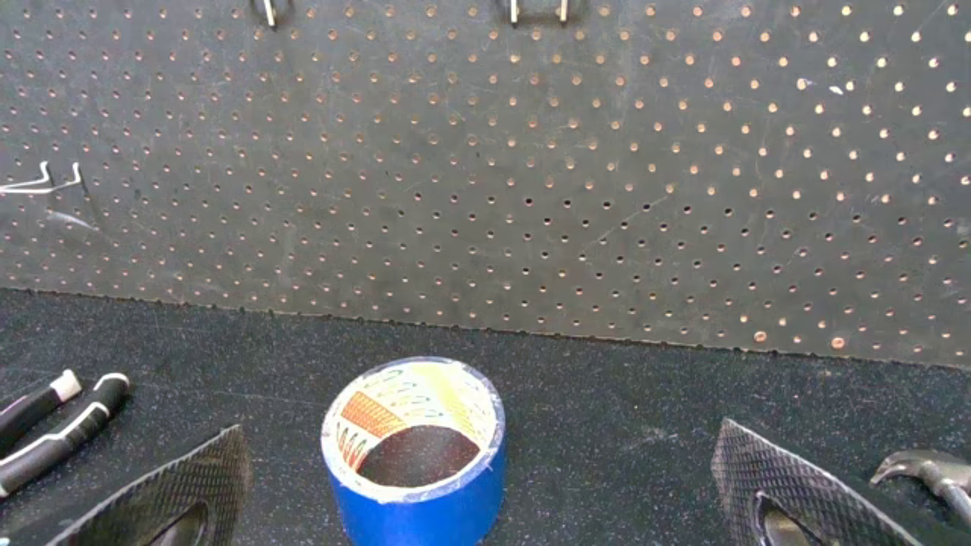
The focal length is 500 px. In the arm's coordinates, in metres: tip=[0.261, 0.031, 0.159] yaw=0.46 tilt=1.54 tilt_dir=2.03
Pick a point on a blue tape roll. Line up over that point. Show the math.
Blue tape roll: at (413, 446)
Going straight down, the gripper lands: below the picture
Offset right in the picture ~ -0.044 m
Offset up in the picture ~ 0.129 m
Picture right, in the arm's axes = (cos(yaw), sin(yaw)) = (cos(0.46), sin(0.46)) = (0.896, 0.444)
Picture up, in the arm's axes = (-sin(yaw), cos(yaw)) = (-0.444, 0.896)
Move = offset right * picture right + offset up * picture up = -0.044 * (0.896, 0.444) + 0.129 * (-0.444, 0.896) = (-0.097, 0.096) m
Target = tip + move = (0.261, 0.031) + (-0.097, 0.096) = (0.164, 0.127) m
Length of the move = sqrt((-0.097)**2 + 0.096**2) = 0.136 m
Lined up before the move (within 0.02 m)? 0.136 >= 0.02, so no
